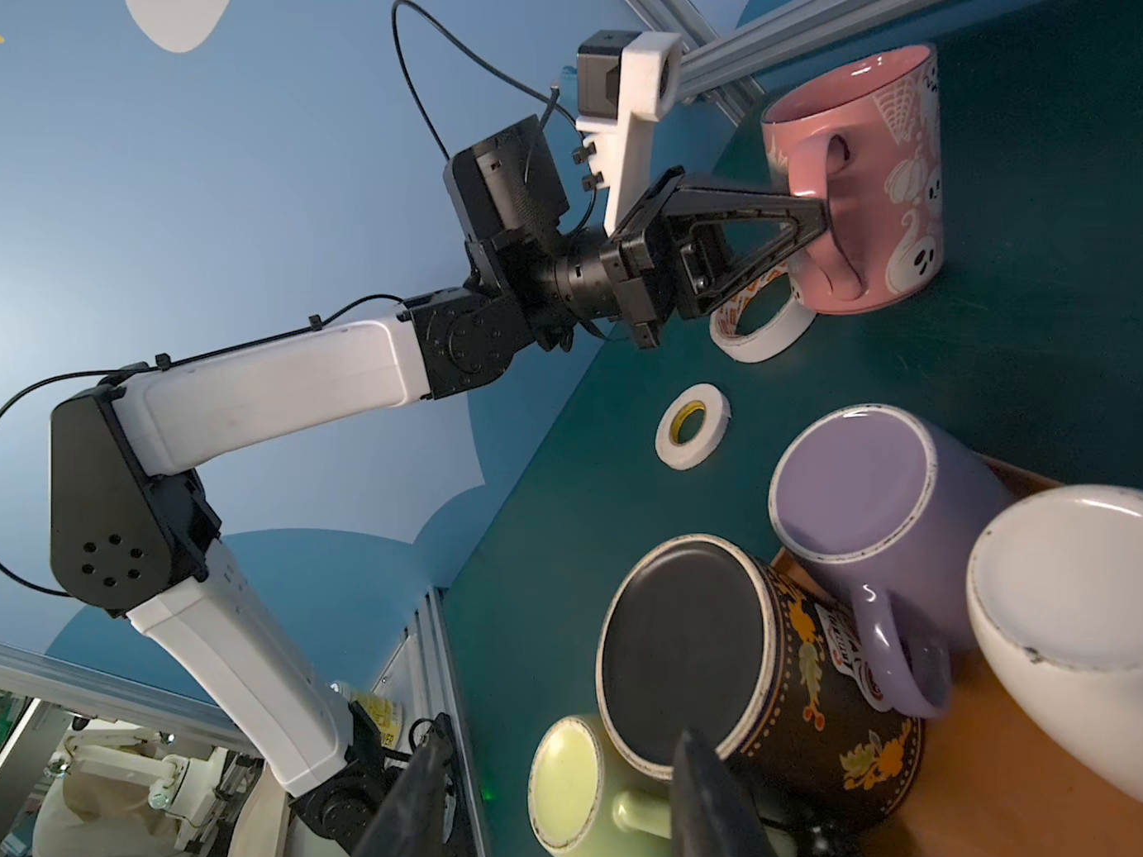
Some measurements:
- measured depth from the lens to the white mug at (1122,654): 0.14 meters
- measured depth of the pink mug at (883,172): 0.29 meters
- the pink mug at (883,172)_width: 0.08 meters
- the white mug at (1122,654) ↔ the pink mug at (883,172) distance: 0.24 meters
